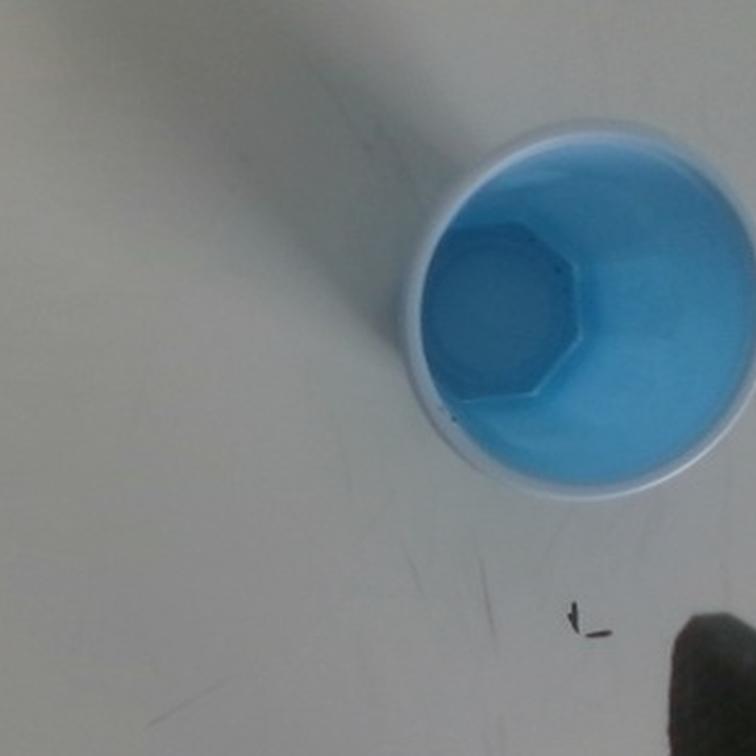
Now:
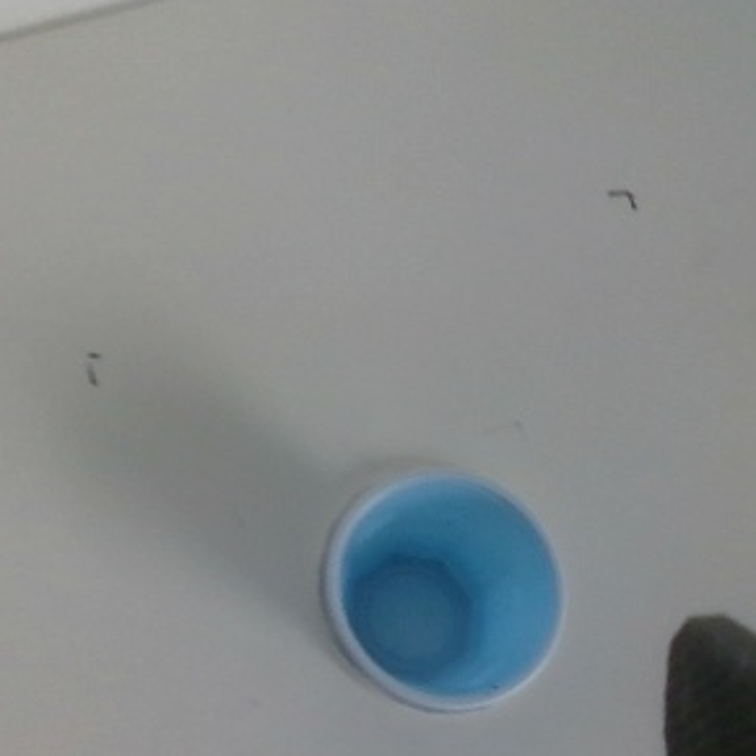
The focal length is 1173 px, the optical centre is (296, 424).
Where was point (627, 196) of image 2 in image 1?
out of view
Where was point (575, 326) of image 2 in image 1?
out of view
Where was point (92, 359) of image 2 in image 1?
out of view
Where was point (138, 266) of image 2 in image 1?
out of view
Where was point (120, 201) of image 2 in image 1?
out of view
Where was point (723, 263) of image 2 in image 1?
out of view
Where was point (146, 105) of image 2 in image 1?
out of view
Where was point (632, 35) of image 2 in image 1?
out of view
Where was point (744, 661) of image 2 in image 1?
on the gripper
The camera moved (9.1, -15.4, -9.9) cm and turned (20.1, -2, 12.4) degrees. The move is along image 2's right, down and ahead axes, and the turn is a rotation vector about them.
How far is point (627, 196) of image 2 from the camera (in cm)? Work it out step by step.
Same point in image 1: out of view, so can't triangulate
Depth ~ 48.7 cm
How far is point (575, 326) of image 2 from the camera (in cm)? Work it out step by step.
Same point in image 1: out of view, so can't triangulate
Depth ~ 47.0 cm
